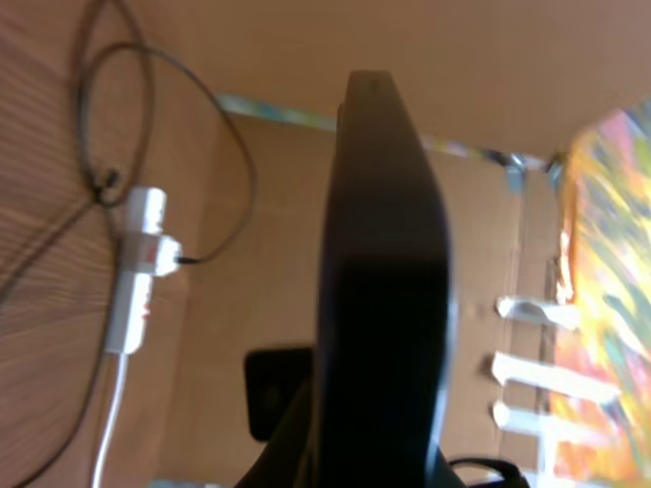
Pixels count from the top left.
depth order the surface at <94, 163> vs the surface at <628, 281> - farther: The surface at <628, 281>
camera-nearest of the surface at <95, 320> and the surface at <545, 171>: The surface at <95, 320>
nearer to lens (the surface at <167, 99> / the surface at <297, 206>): The surface at <167, 99>
